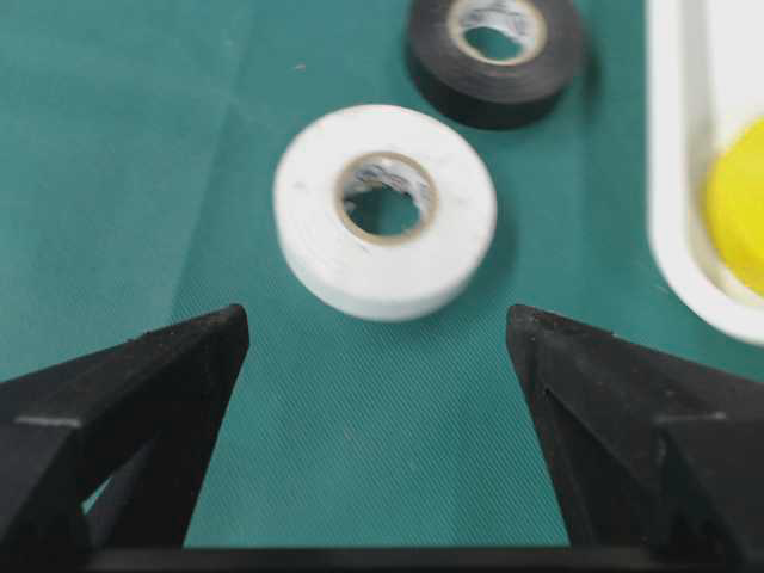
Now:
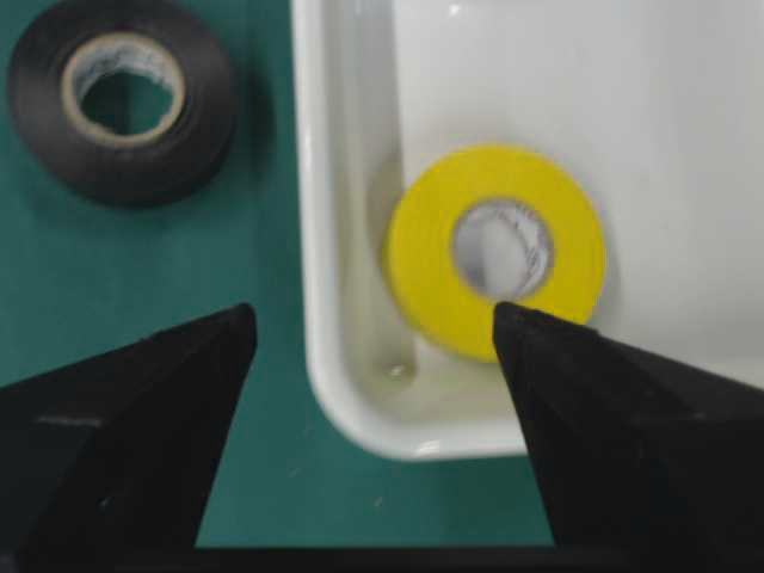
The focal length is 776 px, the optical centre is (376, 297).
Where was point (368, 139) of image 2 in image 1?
[686, 109]
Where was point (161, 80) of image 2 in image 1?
[515, 37]
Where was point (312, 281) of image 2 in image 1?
[657, 170]
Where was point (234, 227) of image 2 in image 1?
[561, 157]
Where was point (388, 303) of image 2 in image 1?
[696, 243]
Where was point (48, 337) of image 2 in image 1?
[395, 211]
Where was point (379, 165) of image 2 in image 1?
[694, 131]
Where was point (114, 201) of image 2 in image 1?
[473, 108]
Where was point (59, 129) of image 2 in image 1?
[441, 46]
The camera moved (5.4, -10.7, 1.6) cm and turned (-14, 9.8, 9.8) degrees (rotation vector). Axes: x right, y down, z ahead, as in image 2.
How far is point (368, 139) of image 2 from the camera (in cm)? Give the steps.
Same point in image 1: (686, 109)
Lens distortion: small
With the camera's turn undone = (686, 109) rotated by (14, -9.8, -9.8) degrees = (509, -136)
Shift in y = -136 - 139 = -275 px
Pixels from centre = -136 - 297 = -433 px
Depth = (focal length * move down - pixels from centre * move ahead) / shift = (776 * (-10.7) - (-433) * 1.6) / (-275) = (-8303.2 - (-692.8)) / (-275) = -7610.4 / (-275) = 27.7 cm
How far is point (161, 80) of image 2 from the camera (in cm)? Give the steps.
Same point in image 1: (515, 37)
Lens distortion: small
With the camera's turn undone = (515, 37) rotated by (14, -9.8, -9.8) degrees = (321, -204)
Shift in y = -204 - 80 = -284 px
Pixels from centre = -204 - 297 = -501 px
Depth = (focal length * move down - pixels from centre * move ahead) / shift = (776 * (-10.7) - (-501) * 1.6) / (-284) = (-8303.2 - (-801.6)) / (-284) = -7501.6 / (-284) = 26.4 cm
